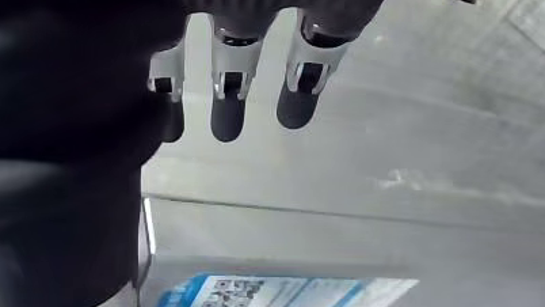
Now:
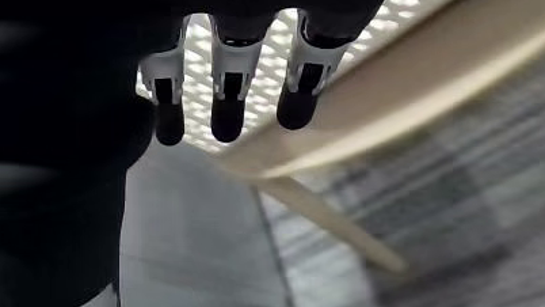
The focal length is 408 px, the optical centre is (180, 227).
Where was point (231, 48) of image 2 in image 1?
on the gripper
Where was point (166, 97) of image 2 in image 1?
on the gripper
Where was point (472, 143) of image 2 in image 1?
out of view
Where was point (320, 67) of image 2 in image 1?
on the gripper
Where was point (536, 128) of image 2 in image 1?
out of view
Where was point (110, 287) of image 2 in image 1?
on the gripper
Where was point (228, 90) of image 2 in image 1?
on the gripper
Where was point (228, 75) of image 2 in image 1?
on the gripper
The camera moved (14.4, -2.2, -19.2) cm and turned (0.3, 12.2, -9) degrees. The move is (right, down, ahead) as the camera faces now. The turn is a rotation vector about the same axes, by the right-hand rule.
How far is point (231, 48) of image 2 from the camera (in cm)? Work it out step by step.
In image 1: it moves with the camera, so can't triangulate
Estimated depth: about 13.1 cm
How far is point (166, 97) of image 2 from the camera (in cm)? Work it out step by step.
In image 1: it moves with the camera, so can't triangulate
Estimated depth: about 14.4 cm
